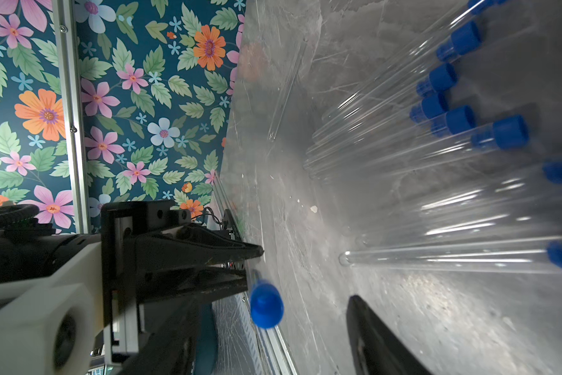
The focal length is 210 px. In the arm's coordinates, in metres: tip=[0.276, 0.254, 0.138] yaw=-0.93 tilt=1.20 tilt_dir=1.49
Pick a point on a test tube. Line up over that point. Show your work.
Test tube: pixel (520, 261)
Going straight down, the gripper lands at: (283, 305)
Gap right in the picture ~ 0.047 m
Gap up in the picture ~ 0.018 m
Picture right, in the arm's axes = (cos(yaw), sin(yaw)) = (cos(-0.93), sin(-0.93)) = (0.598, -0.802)
Picture up, in the arm's axes = (-sin(yaw), cos(yaw)) = (0.802, 0.598)
Move = gap right * picture right + gap up * picture up = 0.047 * (0.598, -0.802) + 0.018 * (0.802, 0.598) = (0.043, -0.027) m
Target = tip + move = (0.276, 0.254) + (0.043, -0.027) = (0.319, 0.227) m
Length of the move = sqrt(0.043**2 + (-0.027)**2) = 0.051 m
Lined up before moving (within 0.02 m)? 0.051 >= 0.02, so no
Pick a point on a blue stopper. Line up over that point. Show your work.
Blue stopper: pixel (510, 130)
Going straight down, the gripper lands at: (283, 305)
Gap right in the picture ~ 0.057 m
Gap up in the picture ~ 0.081 m
Picture right, in the arm's axes = (cos(yaw), sin(yaw)) = (cos(-0.93), sin(-0.93)) = (0.598, -0.802)
Picture up, in the arm's axes = (-sin(yaw), cos(yaw)) = (0.802, 0.598)
Move = gap right * picture right + gap up * picture up = 0.057 * (0.598, -0.802) + 0.081 * (0.802, 0.598) = (0.099, 0.003) m
Target = tip + move = (0.276, 0.254) + (0.099, 0.003) = (0.375, 0.257) m
Length of the move = sqrt(0.099**2 + 0.003**2) = 0.099 m
Lined up before moving (within 0.02 m)? 0.099 >= 0.02, so no
